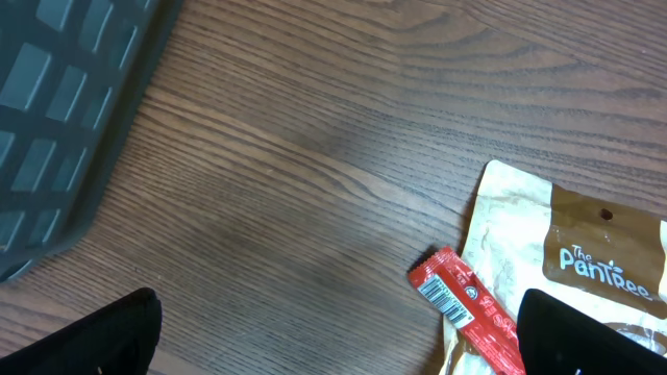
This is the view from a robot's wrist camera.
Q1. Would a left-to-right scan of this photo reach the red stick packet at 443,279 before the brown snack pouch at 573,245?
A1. yes

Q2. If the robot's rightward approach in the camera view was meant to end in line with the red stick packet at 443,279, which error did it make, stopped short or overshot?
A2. stopped short

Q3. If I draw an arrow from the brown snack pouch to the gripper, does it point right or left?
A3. left

